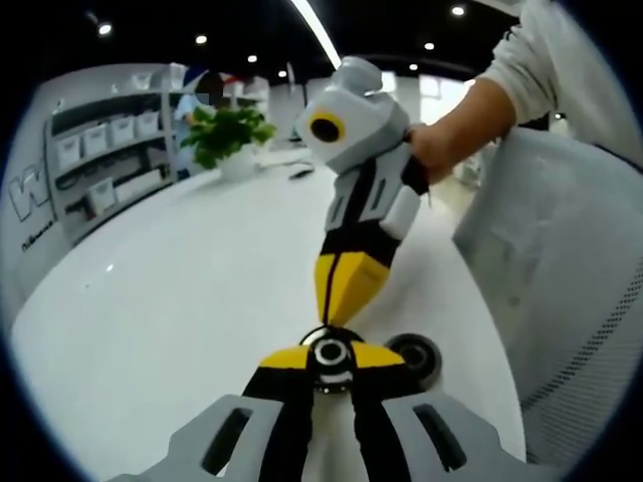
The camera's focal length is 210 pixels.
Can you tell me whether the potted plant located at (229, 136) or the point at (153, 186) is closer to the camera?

Comparing the potted plant located at (229, 136) with the point at (153, 186), the nearer to the camera is the potted plant located at (229, 136).

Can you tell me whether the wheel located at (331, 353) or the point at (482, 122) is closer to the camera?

Comparing the wheel located at (331, 353) with the point at (482, 122), the nearer to the camera is the wheel located at (331, 353).

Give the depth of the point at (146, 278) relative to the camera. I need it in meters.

The estimated depth of the point at (146, 278) from the camera is 0.220 m.

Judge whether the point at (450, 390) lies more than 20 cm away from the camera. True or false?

False.

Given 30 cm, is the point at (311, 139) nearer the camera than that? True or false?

True.

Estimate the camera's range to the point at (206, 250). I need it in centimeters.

From where the picture was taken, the point at (206, 250) is about 27.8 cm away.

